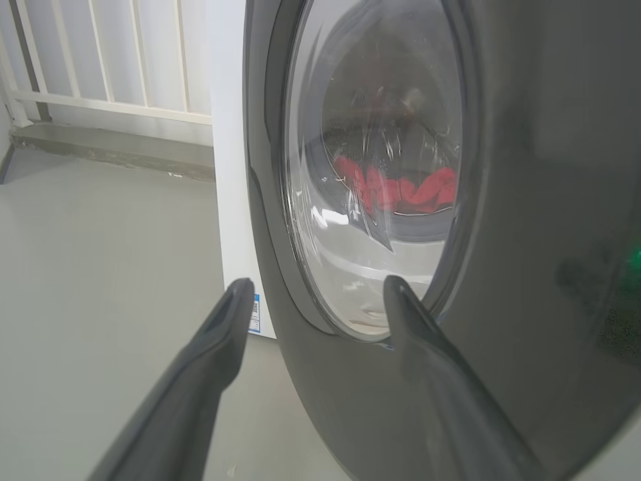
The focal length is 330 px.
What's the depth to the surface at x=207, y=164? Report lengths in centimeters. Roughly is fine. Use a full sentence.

From the viewpoint of this photo, the surface at x=207, y=164 is 115 cm away.

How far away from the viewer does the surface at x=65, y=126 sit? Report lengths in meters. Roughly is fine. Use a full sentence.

In camera coordinates, the surface at x=65, y=126 has a depth of 1.33 m.

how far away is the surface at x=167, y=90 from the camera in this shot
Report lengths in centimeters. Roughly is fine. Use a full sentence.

From where the picture was taken, the surface at x=167, y=90 is about 110 cm away.

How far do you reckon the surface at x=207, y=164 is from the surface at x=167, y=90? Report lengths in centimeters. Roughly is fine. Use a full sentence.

The vector from the surface at x=207, y=164 to the surface at x=167, y=90 has a length of 27 cm.

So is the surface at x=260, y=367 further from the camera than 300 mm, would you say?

yep

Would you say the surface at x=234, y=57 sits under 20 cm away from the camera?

nope

